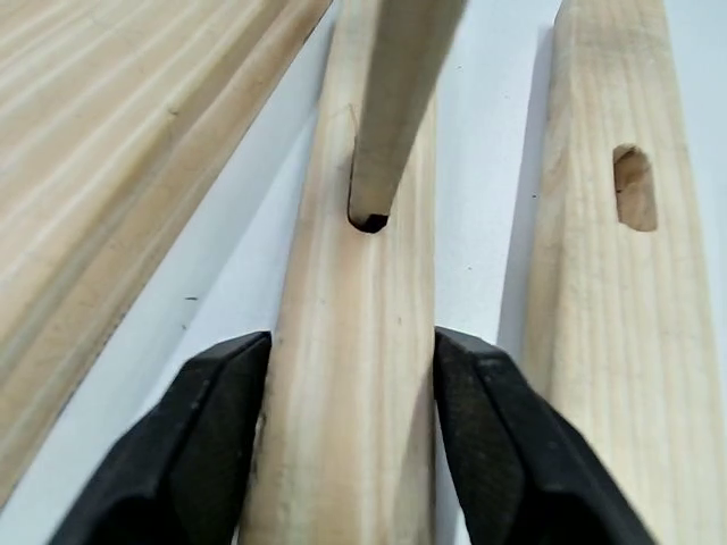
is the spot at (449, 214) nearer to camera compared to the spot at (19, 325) No
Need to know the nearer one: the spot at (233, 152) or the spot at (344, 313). The spot at (344, 313)
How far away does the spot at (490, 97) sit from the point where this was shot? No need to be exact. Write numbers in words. Six inches
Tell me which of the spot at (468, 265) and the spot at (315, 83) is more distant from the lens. The spot at (315, 83)
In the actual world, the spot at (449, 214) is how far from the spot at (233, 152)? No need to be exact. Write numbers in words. Four inches
